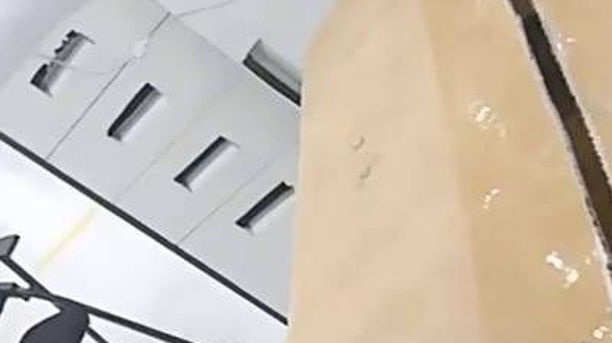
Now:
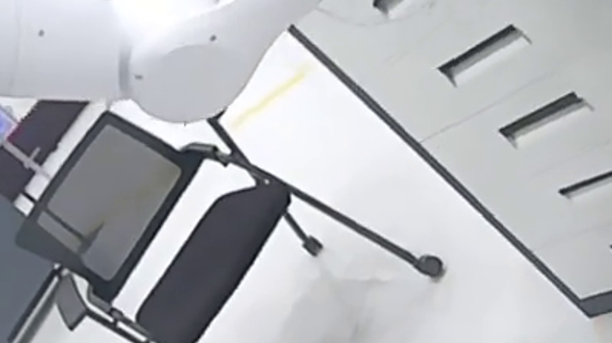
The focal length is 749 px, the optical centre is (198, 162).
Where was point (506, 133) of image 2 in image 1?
[243, 224]
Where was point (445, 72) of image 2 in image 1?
[181, 182]
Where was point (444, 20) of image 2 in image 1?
[167, 140]
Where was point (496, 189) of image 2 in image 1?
[250, 274]
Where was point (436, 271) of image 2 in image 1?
out of view
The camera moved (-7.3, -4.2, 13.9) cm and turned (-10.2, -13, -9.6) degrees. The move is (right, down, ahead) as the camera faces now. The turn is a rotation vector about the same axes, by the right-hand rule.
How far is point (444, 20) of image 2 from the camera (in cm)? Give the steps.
In image 1: (167, 140)
Lens distortion: small
With the camera's turn undone = (167, 140) rotated by (10.2, 13, 9.6) degrees = (355, 12)
Shift in x = 355 − 444 = -89 px
Pixels from centre = 355 − 198 = 157 px
Depth = (focal length × move right − pixels from centre × move ahead) ÷ shift = (749 × (-7.3) − 157 × 13.9) ÷ (-89) = (-5467.7 − 2182.3) ÷ (-89) = -7650 ÷ (-89) = 86.0 cm
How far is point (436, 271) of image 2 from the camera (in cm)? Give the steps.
In image 1: out of view, so can't triangulate
Estimated depth ≈ 150.2 cm
